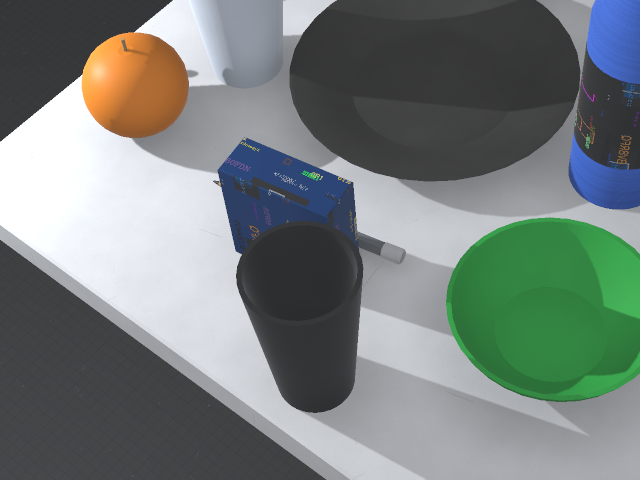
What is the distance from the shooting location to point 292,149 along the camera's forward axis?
80.9 cm

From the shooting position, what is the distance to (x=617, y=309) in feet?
2.306

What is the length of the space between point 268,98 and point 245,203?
0.154 meters

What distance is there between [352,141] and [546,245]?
5.99 inches

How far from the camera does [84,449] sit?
4.511 ft

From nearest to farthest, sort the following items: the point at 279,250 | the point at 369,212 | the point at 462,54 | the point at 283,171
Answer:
1. the point at 279,250
2. the point at 283,171
3. the point at 369,212
4. the point at 462,54

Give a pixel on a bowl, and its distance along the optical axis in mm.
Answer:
(549, 309), 713 mm

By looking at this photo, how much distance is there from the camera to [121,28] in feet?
5.872

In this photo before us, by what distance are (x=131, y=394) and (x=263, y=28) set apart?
71.9 centimetres

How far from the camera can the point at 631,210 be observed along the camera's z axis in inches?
29.81

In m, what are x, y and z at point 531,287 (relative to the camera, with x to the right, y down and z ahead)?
(0.129, 0.029, 0.723)

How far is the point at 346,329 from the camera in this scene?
24.39 inches

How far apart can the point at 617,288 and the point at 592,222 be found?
2.47 inches

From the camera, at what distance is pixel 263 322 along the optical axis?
60.3 centimetres

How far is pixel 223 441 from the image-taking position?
53.84 inches

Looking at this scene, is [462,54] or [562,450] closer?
[562,450]

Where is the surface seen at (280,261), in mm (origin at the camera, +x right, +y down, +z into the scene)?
(-22, 12, 648)

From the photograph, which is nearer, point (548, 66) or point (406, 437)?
point (406, 437)
